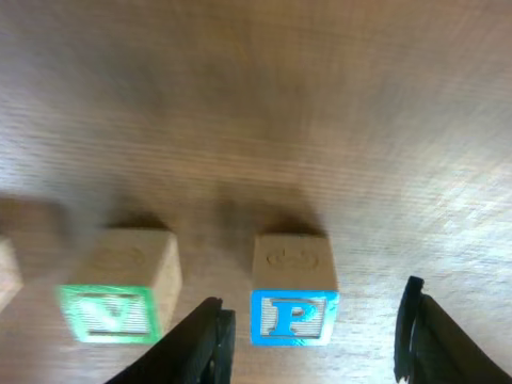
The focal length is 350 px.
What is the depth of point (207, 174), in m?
0.13
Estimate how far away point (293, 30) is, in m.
0.10
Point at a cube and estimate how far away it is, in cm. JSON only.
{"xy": [120, 293], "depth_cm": 11.6}
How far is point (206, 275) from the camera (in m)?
0.15
